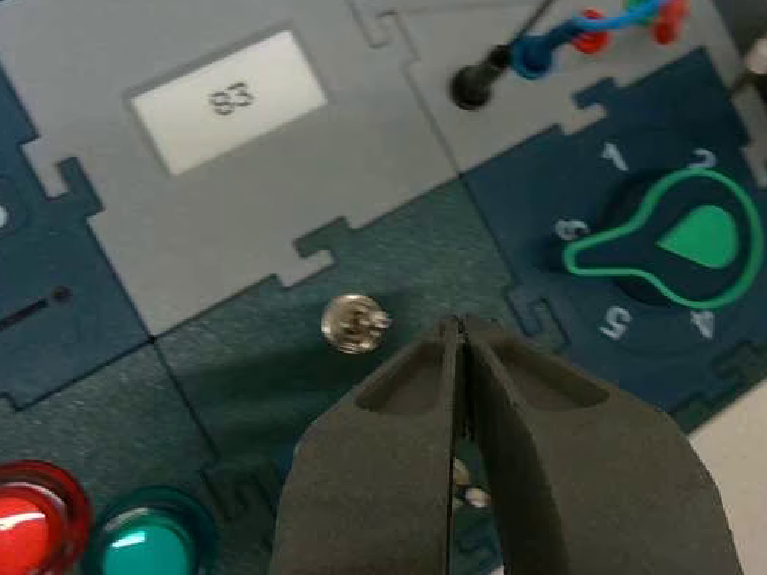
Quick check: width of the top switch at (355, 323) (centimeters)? 1.9 cm
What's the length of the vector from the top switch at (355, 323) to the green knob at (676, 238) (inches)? 3.8 in
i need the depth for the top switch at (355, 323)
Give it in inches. 7.2 in
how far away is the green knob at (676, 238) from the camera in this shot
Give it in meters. 0.183 m
